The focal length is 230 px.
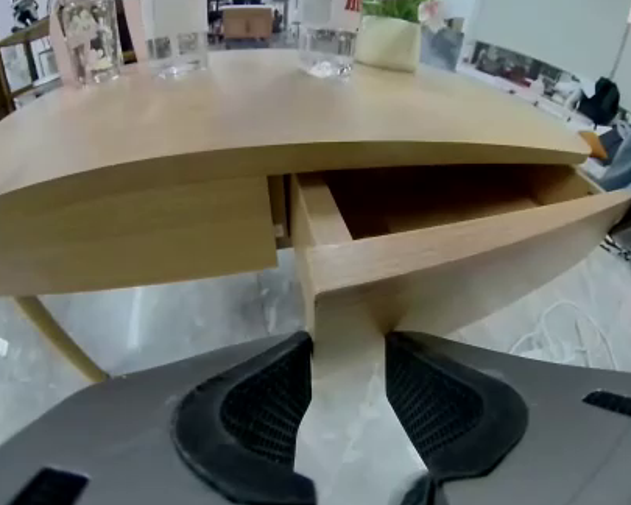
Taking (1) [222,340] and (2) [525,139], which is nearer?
(2) [525,139]

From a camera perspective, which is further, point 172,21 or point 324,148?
point 172,21

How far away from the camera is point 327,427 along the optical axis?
1.269 feet

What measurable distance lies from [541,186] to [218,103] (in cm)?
38.5

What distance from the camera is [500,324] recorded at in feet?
1.616

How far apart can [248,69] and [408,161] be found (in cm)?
23.2

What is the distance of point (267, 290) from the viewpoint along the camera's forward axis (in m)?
0.555

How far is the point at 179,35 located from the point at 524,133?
36.7 cm

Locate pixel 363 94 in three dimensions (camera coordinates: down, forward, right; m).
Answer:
(-0.126, 0.160, 0.037)

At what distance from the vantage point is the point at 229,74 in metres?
0.202

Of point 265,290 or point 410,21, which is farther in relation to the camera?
point 265,290

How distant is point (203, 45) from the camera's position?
212mm

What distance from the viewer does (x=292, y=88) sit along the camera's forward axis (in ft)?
0.527

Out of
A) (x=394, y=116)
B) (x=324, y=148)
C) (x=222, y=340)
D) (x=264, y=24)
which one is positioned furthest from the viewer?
(x=264, y=24)

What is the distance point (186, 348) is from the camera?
46.8 centimetres

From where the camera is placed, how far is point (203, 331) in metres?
0.492

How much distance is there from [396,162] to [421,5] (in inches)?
11.60

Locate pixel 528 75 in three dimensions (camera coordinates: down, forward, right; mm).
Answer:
(-1802, 1455, 2227)

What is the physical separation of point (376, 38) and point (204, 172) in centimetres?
34.1

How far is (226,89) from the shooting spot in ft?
0.513

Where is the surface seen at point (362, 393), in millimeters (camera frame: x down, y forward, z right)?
(273, 424, 83)

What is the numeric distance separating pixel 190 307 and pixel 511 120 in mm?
653

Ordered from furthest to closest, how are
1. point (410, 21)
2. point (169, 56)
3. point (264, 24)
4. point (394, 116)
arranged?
point (264, 24), point (410, 21), point (169, 56), point (394, 116)
